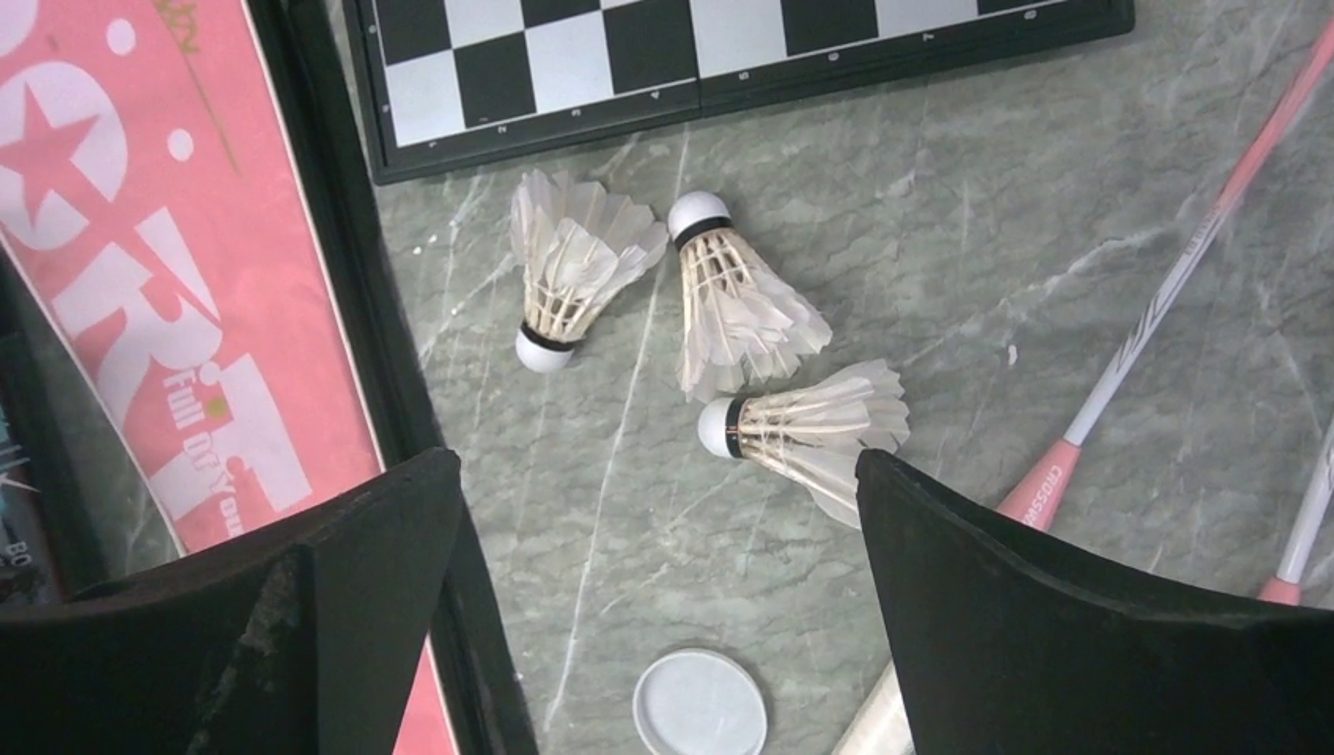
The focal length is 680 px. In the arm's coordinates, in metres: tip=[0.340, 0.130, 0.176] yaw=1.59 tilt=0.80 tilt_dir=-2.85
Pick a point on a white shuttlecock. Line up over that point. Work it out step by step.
White shuttlecock: at (585, 236)
Going straight down, the gripper lands at: (764, 378)
Gap right in the picture ≈ -0.060 m
Gap up in the picture ≈ 0.058 m
Picture right, in the arm's axes = (cos(yaw), sin(yaw)) = (cos(1.59), sin(1.59)) = (-0.019, 1.000)
Picture up, in the arm's axes = (-sin(yaw), cos(yaw)) = (-1.000, -0.019)
Move = gap right * picture right + gap up * picture up = -0.060 * (-0.019, 1.000) + 0.058 * (-1.000, -0.019) = (-0.057, -0.061) m
New position = tip + move = (0.340, 0.130) + (-0.057, -0.061) = (0.283, 0.069) m
Distance to move = sqrt((-0.057)^2 + (-0.061)^2) = 0.083 m
Lined up before moving (within 0.02 m)? 0.083 >= 0.02, so no
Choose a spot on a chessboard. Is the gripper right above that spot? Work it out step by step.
Chessboard: at (497, 79)
Going straight down, the gripper lands at: (764, 378)
Gap right in the picture ≈ -0.116 m
Gap up in the picture ≈ 0.130 m
Picture right, in the arm's axes = (cos(yaw), sin(yaw)) = (cos(1.59), sin(1.59)) = (-0.019, 1.000)
Picture up, in the arm's axes = (-sin(yaw), cos(yaw)) = (-1.000, -0.019)
Move = gap right * picture right + gap up * picture up = -0.116 * (-0.019, 1.000) + 0.130 * (-1.000, -0.019) = (-0.128, -0.118) m
New position = tip + move = (0.340, 0.130) + (-0.128, -0.118) = (0.212, 0.012) m
Distance to move = sqrt((-0.128)^2 + (-0.118)^2) = 0.174 m
Lined up (within 0.02 m)? 0.174 >= 0.02, so no
